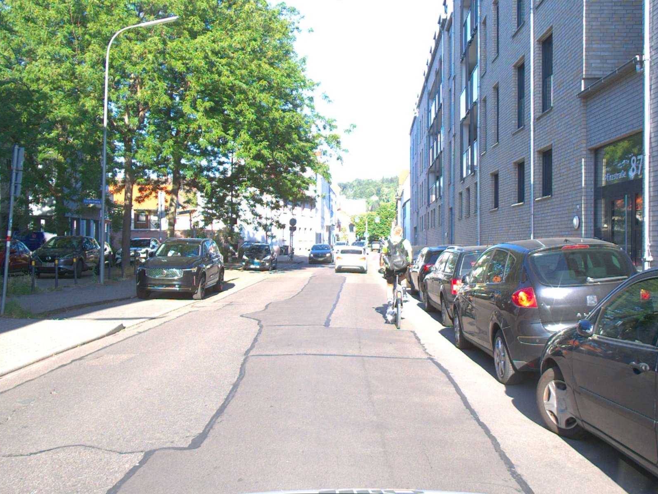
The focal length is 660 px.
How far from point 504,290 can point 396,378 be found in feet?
5.16

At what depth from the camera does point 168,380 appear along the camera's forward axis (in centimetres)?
765

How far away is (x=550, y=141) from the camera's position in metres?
17.1

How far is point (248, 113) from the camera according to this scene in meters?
27.2

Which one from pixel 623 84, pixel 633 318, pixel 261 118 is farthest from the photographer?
pixel 261 118

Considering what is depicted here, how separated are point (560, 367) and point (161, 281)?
50.3 ft

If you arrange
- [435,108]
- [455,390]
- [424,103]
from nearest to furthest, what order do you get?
1. [455,390]
2. [435,108]
3. [424,103]

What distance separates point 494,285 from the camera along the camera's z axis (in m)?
8.21

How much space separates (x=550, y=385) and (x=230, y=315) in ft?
33.2

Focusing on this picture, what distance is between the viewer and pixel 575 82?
49.9ft

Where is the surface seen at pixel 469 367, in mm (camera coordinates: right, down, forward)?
(1798, 1479, 8513)

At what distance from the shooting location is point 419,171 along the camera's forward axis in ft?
207

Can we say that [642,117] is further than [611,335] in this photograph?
Yes

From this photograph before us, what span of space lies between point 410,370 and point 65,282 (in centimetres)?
1910

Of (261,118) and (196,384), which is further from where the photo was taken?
(261,118)

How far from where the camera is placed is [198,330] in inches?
480

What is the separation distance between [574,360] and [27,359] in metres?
7.34

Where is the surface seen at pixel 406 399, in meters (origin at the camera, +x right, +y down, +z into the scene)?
(0.76, 1.44, 6.60)

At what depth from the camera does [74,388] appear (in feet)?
24.1

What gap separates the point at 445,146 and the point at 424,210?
17.8 m

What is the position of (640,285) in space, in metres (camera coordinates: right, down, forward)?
(2.17, 0.25, 4.61)

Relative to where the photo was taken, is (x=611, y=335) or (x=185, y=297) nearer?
(x=611, y=335)

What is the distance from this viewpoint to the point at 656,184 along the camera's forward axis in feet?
36.8
